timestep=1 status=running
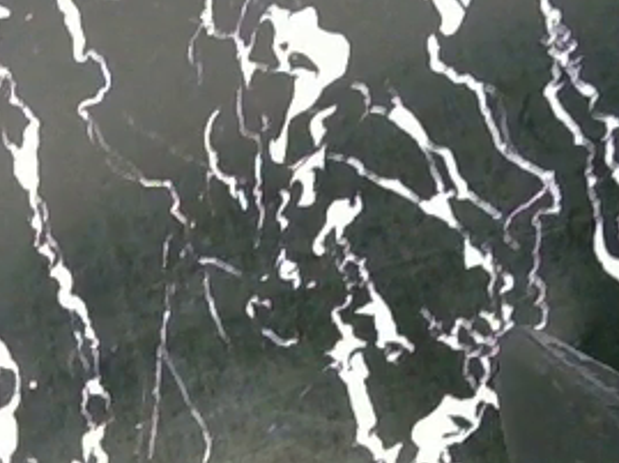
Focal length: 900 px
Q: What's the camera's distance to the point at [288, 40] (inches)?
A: 13.1 inches
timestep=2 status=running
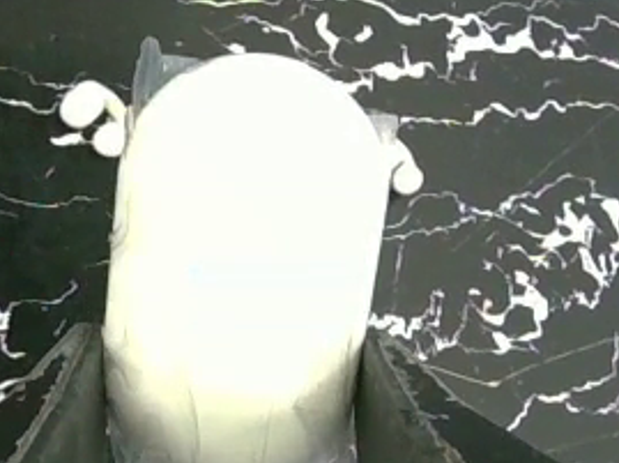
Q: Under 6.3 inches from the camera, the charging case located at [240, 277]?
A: yes
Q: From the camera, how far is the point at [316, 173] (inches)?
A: 5.0 inches
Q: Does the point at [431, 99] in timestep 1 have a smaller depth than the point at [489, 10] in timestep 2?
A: yes
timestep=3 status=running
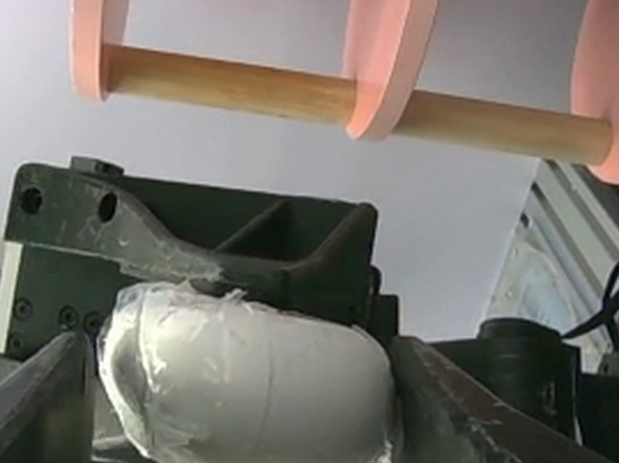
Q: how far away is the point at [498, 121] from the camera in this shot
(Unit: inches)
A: 22.5 inches
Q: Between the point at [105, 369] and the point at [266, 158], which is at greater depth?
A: the point at [266, 158]
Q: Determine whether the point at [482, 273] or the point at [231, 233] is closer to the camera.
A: the point at [231, 233]
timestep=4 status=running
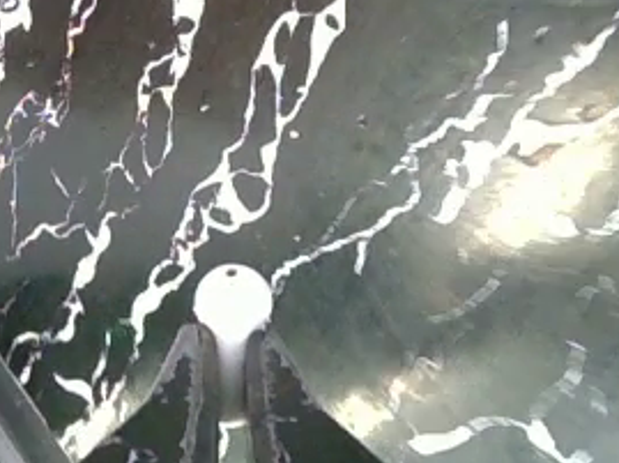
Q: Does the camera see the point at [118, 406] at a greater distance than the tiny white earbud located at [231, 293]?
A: yes
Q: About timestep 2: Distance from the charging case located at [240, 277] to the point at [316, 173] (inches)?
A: 0.7 inches
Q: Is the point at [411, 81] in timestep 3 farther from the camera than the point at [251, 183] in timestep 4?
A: yes
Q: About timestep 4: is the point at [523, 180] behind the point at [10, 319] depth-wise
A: no
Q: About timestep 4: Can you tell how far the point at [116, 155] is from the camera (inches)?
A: 13.4 inches
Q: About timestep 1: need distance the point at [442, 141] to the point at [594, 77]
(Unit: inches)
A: 2.0 inches
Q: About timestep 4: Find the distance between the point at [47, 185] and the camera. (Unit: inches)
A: 14.2 inches
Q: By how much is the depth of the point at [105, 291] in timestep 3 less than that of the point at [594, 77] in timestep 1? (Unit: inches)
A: 2.0 inches
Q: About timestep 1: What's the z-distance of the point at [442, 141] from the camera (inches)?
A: 12.1 inches
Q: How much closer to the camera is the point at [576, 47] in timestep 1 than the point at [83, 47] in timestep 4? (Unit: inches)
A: 2.0 inches
